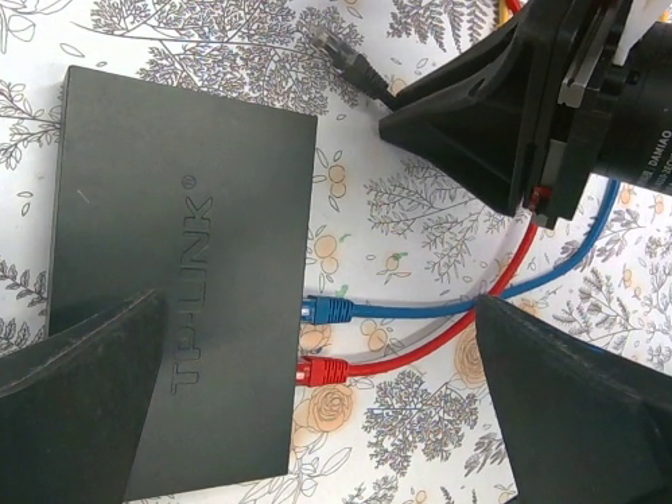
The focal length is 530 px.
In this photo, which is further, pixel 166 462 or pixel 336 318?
pixel 336 318

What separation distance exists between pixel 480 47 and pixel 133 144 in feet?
0.491

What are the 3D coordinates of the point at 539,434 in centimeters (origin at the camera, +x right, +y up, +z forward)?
(4.1, -3.7, 10.7)

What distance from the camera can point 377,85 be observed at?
25.8 centimetres

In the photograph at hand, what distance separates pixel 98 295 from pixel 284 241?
7.6 cm

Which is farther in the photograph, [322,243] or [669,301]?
[669,301]

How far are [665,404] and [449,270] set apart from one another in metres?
0.236

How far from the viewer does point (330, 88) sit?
0.260 metres

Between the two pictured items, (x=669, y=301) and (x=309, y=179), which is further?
(x=669, y=301)

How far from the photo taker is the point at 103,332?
4.26 inches

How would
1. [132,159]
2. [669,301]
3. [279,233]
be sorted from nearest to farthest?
[132,159], [279,233], [669,301]

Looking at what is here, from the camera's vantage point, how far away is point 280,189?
0.223 meters

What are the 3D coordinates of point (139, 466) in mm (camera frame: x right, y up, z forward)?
(-75, -82, 200)

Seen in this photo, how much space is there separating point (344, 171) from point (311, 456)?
14.5cm

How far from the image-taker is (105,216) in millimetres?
188

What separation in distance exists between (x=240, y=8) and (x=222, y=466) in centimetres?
19.8

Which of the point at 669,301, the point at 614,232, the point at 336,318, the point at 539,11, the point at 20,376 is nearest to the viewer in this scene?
the point at 20,376

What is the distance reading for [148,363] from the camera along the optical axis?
0.135m

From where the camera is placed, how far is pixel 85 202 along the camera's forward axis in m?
0.184

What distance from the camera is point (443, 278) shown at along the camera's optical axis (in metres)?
0.307

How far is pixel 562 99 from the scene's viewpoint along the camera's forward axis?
0.526ft

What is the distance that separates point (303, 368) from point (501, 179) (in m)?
0.125

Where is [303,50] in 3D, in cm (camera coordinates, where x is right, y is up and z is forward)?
(-1.6, 9.6, 25.1)
